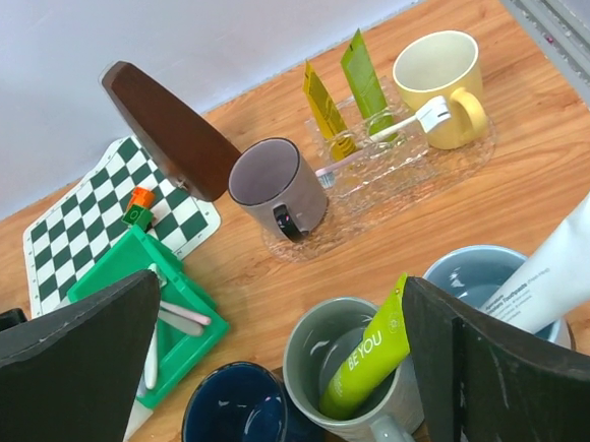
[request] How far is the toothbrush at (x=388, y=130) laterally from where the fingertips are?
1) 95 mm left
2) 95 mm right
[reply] 2
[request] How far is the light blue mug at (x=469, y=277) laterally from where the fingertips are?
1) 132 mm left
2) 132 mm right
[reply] 2
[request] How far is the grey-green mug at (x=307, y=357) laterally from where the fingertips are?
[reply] 15 mm right.
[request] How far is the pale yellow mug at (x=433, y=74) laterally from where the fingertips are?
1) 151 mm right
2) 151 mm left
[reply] 1
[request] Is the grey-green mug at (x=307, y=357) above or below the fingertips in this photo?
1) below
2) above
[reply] 1
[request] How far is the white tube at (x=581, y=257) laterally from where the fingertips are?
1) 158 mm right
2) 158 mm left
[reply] 1
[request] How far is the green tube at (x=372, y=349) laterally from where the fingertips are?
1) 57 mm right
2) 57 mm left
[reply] 1
